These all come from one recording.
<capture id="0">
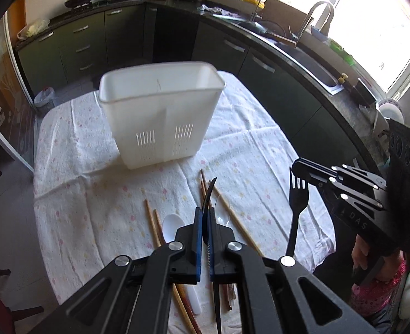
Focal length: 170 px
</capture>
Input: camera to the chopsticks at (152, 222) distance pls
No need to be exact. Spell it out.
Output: two hundred thirty-eight millimetres
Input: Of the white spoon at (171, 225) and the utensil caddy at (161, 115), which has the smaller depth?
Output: the utensil caddy
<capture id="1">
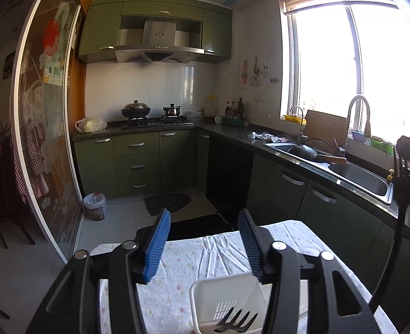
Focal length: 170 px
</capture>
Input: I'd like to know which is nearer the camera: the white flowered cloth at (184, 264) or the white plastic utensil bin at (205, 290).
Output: the white plastic utensil bin
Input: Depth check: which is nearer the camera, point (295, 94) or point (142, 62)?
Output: point (295, 94)
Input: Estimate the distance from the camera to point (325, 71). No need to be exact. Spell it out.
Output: nine hundred sixty-five millimetres
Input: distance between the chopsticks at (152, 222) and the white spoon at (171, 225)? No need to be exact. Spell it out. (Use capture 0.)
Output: thirty millimetres
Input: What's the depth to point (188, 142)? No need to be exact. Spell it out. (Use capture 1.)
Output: one thousand seven hundred forty millimetres
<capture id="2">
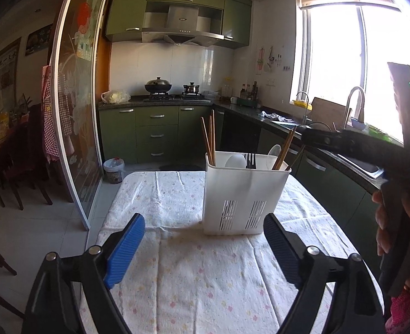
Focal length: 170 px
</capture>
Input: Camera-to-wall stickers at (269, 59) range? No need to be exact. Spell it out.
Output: one thousand five hundred sixty-four millimetres
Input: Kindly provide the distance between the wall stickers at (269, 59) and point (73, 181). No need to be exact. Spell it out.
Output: two thousand one hundred ninety-four millimetres
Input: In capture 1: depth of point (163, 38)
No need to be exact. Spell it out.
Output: one thousand four hundred thirty-one millimetres
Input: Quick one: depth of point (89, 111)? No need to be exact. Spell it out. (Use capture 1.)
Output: one thousand six hundred twenty-three millimetres
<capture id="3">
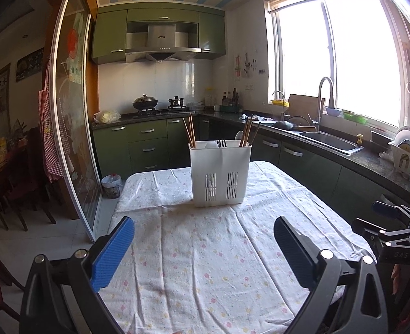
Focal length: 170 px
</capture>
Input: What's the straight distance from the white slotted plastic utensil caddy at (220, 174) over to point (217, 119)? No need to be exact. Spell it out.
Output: one thousand two hundred seventy-one millimetres
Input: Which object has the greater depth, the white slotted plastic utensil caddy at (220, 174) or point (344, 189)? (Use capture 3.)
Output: point (344, 189)
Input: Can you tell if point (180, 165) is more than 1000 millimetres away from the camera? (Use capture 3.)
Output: yes
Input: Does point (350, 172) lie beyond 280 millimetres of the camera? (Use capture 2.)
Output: yes
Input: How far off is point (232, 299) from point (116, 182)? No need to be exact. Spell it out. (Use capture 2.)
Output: one thousand seven hundred thirty millimetres
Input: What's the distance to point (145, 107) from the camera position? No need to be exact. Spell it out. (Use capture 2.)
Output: one thousand five hundred ninety-nine millimetres
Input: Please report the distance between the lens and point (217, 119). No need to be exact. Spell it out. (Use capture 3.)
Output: one thousand five hundred seventy-two millimetres
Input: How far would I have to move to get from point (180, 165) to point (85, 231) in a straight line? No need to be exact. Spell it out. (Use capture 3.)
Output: one thousand three hundred eighty-five millimetres
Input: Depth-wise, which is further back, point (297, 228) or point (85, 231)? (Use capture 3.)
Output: point (85, 231)
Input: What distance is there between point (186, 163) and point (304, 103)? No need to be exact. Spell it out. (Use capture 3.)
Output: one thousand five hundred fifty-four millimetres
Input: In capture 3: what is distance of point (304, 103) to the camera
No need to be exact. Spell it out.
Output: one thousand two hundred thirteen millimetres
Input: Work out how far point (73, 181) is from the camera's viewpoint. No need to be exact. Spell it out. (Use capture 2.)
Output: nine hundred nine millimetres
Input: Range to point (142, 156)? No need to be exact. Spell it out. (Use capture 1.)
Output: one thousand five hundred ninety millimetres
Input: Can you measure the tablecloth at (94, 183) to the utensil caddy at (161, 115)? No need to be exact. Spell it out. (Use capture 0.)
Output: one hundred seventy-three millimetres
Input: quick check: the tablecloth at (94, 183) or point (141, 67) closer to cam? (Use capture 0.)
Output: point (141, 67)
